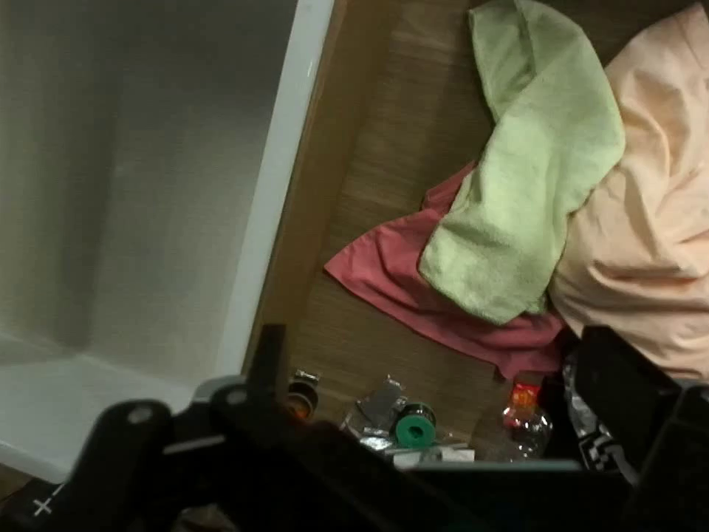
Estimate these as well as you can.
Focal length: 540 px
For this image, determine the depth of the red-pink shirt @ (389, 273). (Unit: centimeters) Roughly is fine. Roughly 65 cm
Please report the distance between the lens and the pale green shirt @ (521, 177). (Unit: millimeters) Roughly 554 mm
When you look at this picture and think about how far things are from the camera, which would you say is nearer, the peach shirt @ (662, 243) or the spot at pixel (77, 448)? The spot at pixel (77, 448)
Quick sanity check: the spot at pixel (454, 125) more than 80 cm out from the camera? No
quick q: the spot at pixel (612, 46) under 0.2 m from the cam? No
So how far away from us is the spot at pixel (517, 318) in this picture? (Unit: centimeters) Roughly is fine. Roughly 62 cm
